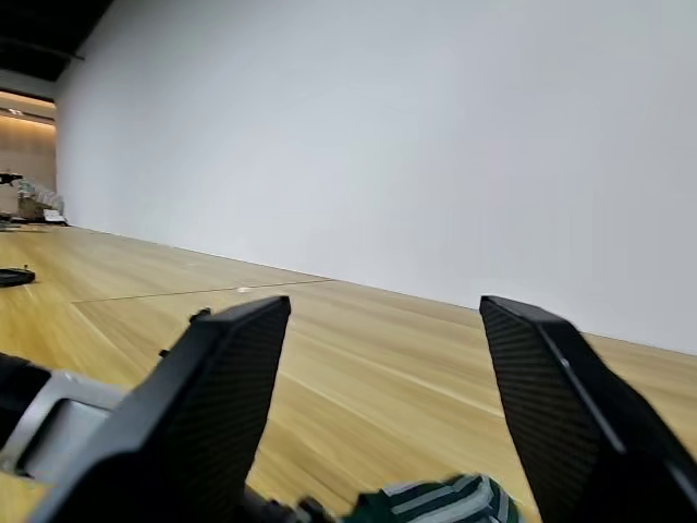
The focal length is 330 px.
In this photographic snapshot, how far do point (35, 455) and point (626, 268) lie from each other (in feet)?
2.30

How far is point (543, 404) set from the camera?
68 millimetres

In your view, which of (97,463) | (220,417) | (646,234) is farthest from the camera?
(646,234)

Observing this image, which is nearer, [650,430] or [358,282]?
[650,430]

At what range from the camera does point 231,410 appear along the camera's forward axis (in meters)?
0.07

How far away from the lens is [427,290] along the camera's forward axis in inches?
29.16

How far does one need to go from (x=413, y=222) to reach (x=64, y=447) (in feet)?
2.30

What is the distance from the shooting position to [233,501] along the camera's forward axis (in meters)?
0.08

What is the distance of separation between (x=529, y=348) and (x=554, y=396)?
1.1cm

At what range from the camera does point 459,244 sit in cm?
69.5

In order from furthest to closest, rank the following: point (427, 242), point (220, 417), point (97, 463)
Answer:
1. point (427, 242)
2. point (220, 417)
3. point (97, 463)

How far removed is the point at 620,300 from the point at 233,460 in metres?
0.66

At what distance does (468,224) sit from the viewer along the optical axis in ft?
2.22

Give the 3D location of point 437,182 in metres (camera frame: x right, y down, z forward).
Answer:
(0.179, -0.204, 0.697)

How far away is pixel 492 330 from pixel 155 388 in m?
0.08

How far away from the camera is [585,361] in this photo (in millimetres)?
62

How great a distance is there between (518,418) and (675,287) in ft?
2.03

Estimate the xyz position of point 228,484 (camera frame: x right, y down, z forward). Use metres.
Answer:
(-0.027, 0.045, 0.072)

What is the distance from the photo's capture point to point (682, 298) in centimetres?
49.5

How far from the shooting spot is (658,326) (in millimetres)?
515

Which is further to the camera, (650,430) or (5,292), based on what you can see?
(5,292)

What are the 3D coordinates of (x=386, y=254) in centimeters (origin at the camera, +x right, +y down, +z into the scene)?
(8.2, -6.1, 79.8)

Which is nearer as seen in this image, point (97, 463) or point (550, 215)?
point (97, 463)
